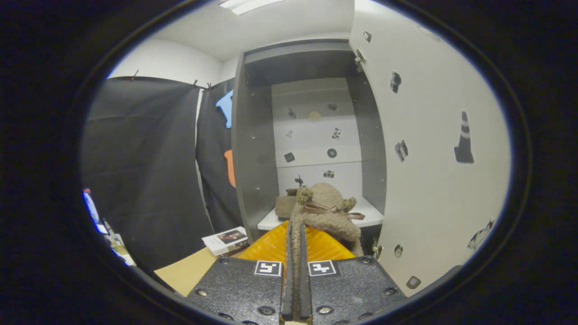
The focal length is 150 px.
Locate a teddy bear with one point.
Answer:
[323,212]

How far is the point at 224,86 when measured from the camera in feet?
3.20

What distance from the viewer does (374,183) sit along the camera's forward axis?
405 millimetres

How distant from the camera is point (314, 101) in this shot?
1.859 feet

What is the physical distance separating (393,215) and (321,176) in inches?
14.01

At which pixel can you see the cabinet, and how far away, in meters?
(253, 149), 0.397 meters

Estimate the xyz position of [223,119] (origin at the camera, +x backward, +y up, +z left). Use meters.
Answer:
(-0.954, 0.413, 0.519)

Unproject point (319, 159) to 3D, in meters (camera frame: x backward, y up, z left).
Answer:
(-0.570, 0.042, -0.101)

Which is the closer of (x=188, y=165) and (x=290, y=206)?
(x=290, y=206)

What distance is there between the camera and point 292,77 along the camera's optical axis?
525 millimetres

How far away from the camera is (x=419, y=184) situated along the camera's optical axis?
0.15m

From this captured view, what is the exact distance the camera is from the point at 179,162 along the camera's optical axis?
843 millimetres

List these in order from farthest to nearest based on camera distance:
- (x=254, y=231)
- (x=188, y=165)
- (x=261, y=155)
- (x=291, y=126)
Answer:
(x=188, y=165), (x=291, y=126), (x=261, y=155), (x=254, y=231)

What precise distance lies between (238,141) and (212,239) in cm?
64.0

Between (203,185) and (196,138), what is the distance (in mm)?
436

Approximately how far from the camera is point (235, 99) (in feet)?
1.02

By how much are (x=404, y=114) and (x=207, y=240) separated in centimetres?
91.3

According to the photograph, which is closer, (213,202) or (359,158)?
(359,158)

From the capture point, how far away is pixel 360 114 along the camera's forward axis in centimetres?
46.3
